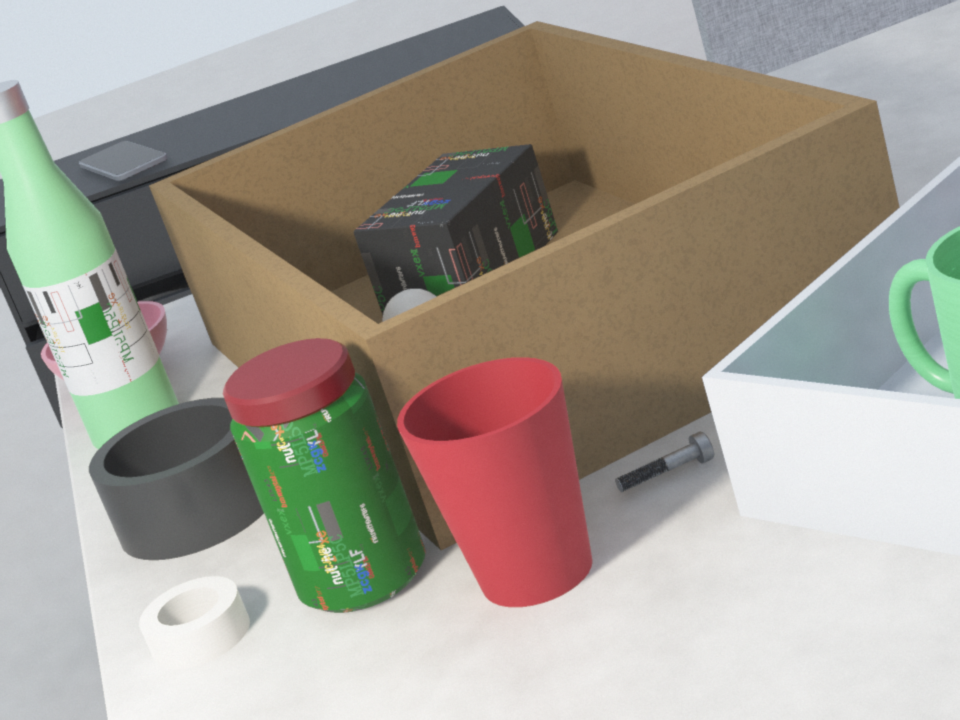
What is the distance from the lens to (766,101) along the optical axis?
3.378 feet

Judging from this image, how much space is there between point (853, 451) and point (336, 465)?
23.5 cm

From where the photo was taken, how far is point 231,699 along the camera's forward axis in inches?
33.34

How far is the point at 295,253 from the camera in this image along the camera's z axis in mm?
1257

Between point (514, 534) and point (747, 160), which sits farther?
point (747, 160)

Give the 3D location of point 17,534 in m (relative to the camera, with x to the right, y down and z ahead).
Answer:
(-0.718, 0.271, 2.847)

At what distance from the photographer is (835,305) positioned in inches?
34.98

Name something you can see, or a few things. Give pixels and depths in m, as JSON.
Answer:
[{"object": "bottle", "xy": [76, 283], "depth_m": 1.100}]

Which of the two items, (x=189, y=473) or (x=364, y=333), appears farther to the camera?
(x=189, y=473)

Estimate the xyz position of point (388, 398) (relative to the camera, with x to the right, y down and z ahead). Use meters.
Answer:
(-0.044, 0.018, 0.878)

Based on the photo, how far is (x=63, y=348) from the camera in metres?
1.12

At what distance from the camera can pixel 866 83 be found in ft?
4.40

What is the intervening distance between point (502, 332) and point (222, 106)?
152.3cm

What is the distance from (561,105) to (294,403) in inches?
20.51

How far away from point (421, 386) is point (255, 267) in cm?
17.9

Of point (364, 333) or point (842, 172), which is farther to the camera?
point (842, 172)

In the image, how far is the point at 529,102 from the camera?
1.30 metres

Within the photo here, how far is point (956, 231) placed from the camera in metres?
0.82
